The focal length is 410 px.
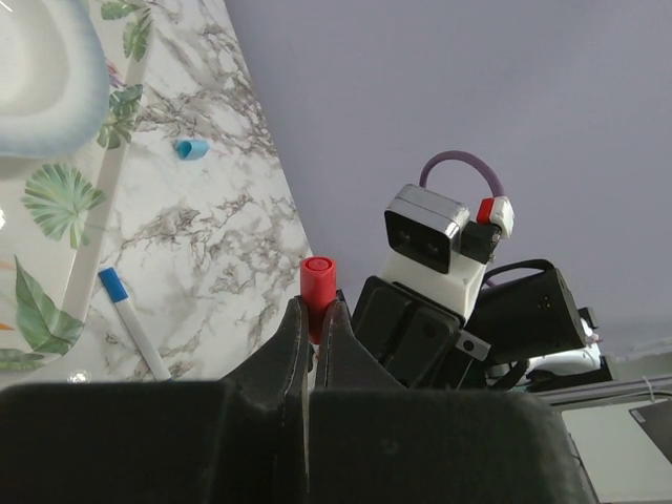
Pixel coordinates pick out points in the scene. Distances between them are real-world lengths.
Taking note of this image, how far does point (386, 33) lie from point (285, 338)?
75.5 centimetres

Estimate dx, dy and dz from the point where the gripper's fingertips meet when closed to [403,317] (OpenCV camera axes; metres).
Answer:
(0.043, 0.015, 0.080)

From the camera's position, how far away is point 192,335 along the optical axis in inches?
17.51

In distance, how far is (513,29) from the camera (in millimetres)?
678

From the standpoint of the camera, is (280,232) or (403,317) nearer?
(403,317)

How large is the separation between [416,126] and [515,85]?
0.178 meters

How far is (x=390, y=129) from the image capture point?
2.513 feet

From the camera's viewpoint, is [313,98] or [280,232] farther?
[313,98]

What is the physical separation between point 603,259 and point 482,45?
44.6cm

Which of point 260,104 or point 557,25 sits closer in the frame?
point 557,25

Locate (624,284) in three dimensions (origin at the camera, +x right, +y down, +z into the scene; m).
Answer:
(0.537, 0.051, 0.766)

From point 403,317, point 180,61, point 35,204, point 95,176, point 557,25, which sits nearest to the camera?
point 403,317

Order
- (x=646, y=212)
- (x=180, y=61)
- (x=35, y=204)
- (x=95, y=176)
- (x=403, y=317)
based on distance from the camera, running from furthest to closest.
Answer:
(x=646, y=212) > (x=180, y=61) > (x=95, y=176) > (x=35, y=204) > (x=403, y=317)

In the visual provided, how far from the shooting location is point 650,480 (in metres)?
2.296

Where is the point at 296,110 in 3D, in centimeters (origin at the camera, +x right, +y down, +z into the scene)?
(-8.2, -28.3, 79.4)

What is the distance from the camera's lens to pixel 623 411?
2.734 meters

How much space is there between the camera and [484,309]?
0.291 metres

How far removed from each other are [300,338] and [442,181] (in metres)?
0.720

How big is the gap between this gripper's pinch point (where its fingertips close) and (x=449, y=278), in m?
0.113

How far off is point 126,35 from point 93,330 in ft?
1.098

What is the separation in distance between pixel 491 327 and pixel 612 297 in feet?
2.118

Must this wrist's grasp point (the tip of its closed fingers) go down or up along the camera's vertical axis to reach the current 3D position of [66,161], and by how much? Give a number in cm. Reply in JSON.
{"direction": "up", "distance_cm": 10.0}

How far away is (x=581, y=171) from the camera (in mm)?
718

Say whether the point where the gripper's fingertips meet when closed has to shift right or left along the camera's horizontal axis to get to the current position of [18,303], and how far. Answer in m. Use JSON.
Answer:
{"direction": "left", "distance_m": 0.218}

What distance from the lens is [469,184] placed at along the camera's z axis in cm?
76.5

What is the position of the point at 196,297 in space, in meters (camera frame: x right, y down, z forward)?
(-0.161, 0.046, 0.465)

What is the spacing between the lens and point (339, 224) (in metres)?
0.834
